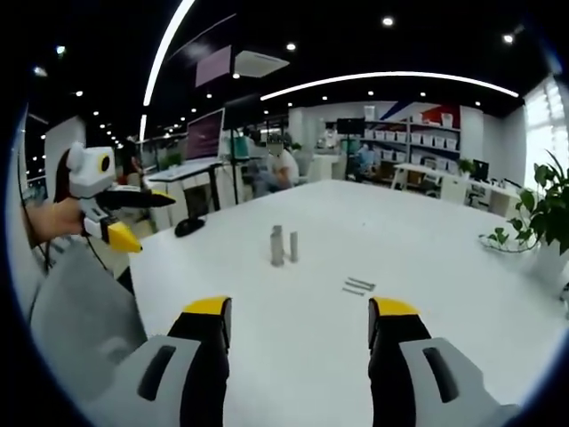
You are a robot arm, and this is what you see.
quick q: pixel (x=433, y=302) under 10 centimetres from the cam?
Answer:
No.
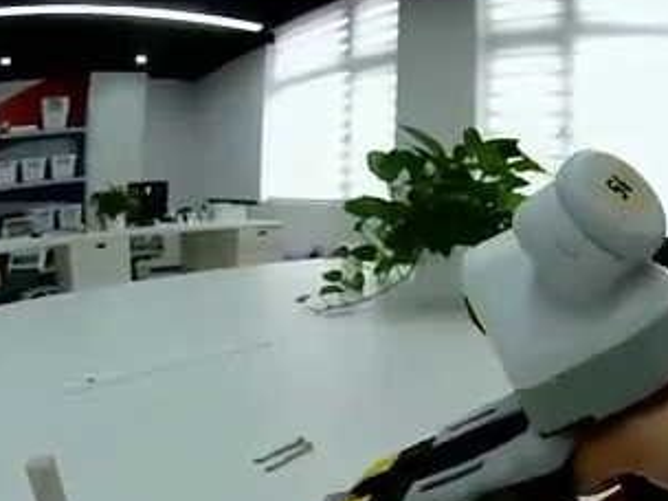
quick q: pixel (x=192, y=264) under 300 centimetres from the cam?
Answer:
No.
